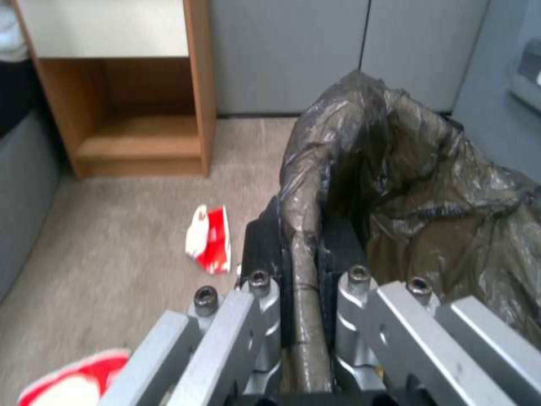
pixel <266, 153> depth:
984 millimetres
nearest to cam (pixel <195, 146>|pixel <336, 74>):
pixel <195, 146>
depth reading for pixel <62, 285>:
603 millimetres
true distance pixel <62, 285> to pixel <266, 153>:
641 millimetres
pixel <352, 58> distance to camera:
1052 millimetres
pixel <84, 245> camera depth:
681 millimetres
